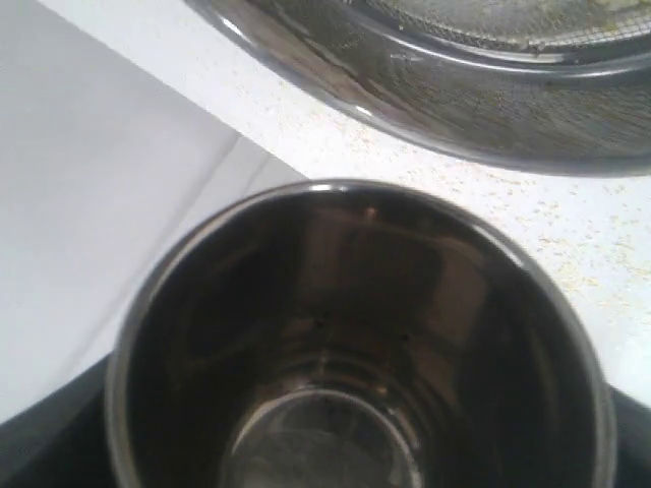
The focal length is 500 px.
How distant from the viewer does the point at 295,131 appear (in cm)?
39.7

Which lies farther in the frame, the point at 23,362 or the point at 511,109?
the point at 23,362

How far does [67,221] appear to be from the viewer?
0.812 meters

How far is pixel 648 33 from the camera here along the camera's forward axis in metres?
0.158

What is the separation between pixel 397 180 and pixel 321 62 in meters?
0.186

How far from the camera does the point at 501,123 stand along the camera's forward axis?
17.7 centimetres

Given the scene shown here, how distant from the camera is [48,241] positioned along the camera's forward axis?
2.624ft

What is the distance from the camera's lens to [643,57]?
0.519ft

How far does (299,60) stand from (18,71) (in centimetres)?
79.3

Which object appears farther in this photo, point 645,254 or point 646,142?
point 645,254

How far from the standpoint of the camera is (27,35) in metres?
0.822

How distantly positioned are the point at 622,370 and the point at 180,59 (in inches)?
20.01

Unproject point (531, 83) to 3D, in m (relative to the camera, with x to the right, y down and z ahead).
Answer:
(0.073, -0.048, 0.177)

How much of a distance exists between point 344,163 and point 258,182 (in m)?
0.537

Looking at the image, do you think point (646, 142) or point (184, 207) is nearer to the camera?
point (646, 142)

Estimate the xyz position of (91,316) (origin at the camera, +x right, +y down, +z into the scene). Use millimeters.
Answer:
(-374, 153, 810)

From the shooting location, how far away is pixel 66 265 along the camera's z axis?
0.805 m
